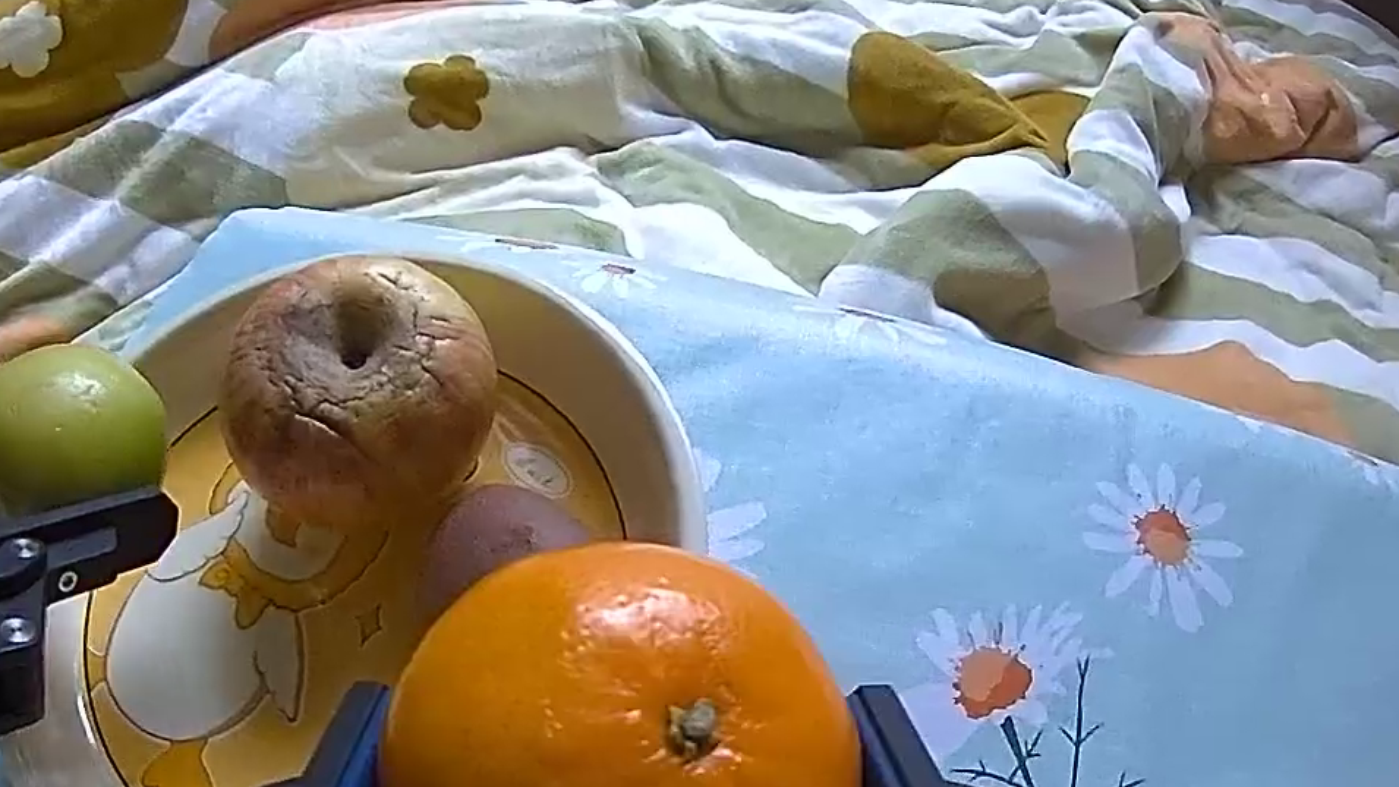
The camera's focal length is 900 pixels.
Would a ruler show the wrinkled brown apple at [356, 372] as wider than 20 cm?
No
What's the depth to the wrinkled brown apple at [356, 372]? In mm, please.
206
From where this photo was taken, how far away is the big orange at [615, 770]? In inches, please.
3.4
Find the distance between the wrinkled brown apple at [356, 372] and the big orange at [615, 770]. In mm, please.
145
